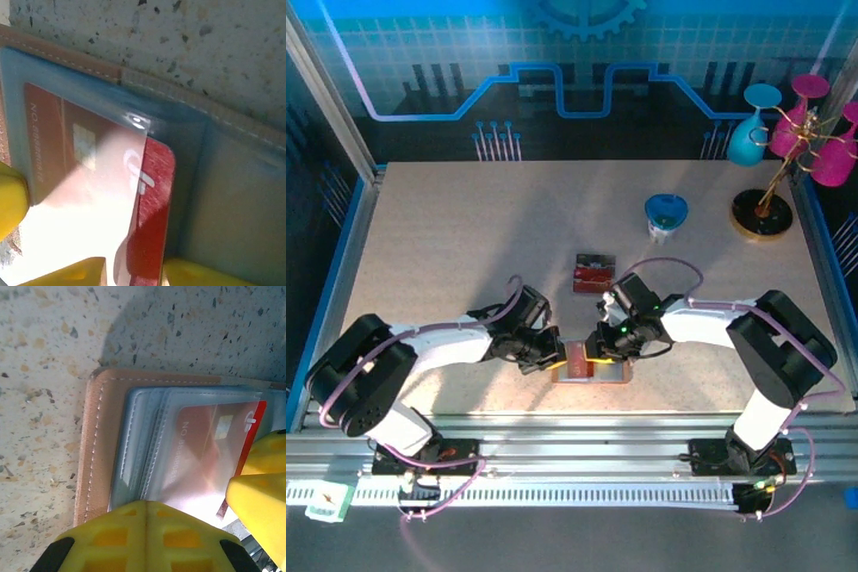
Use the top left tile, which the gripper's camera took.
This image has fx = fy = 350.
- Is the card holder located at (267, 212) on the left or right of the gripper as seen in the photo?
= right
- Based on the hand-eye camera, up or down to aim at the card holder located at (267, 212)?
= up
- Which horizontal and vertical shift centers the end effector on the red card located at (148, 230) in centimeters?
= right: 0.4 and up: 1.3
- So how far away from us is the card holder located at (267, 212) in this picture in centimeters? Digits only.
= 7.1
